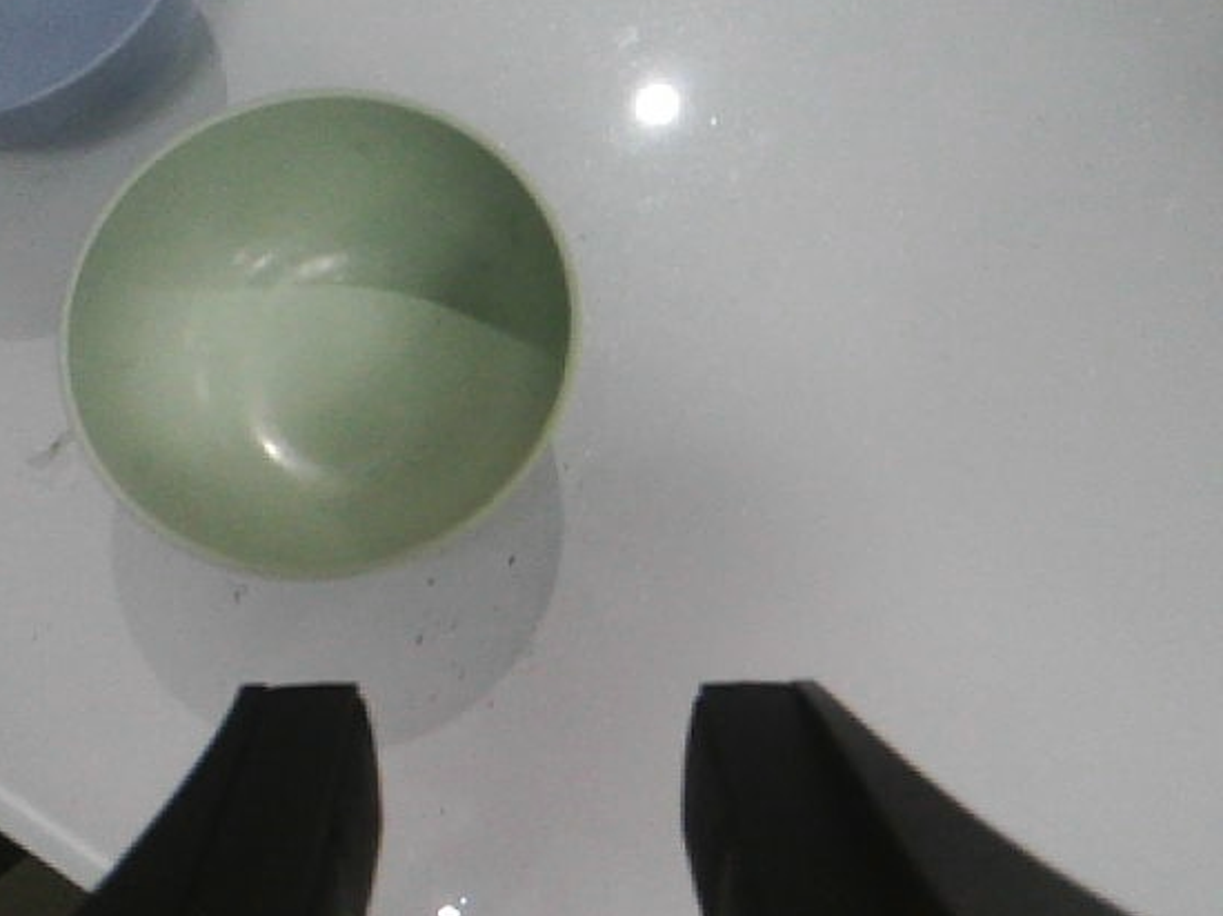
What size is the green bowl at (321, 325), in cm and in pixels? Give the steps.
Physical span ≈ 13.0 cm
Edges: (95, 463), (537, 206)
Apparent span = √((537 − 95)² + (463 − 206)²) = 511 px
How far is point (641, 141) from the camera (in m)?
0.354
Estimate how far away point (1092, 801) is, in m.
0.306
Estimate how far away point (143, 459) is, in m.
0.295
